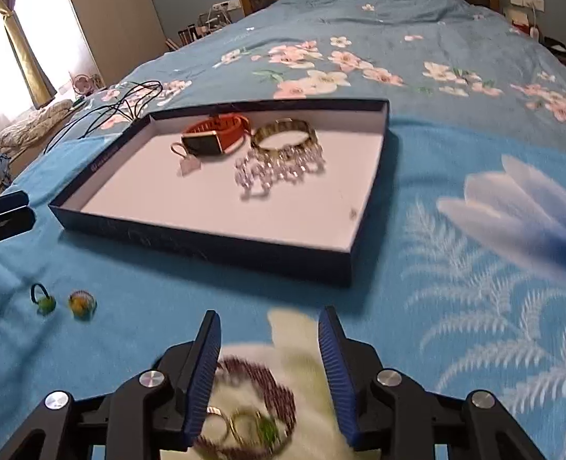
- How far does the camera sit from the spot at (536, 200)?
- ~18.9 cm.
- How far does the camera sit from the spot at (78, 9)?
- ~164.2 cm.
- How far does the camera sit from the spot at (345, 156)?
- ~26.7 cm.
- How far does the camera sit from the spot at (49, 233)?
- ~28.6 cm.
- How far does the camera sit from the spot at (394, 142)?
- ~26.6 cm.
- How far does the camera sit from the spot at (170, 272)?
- ~21.1 cm.
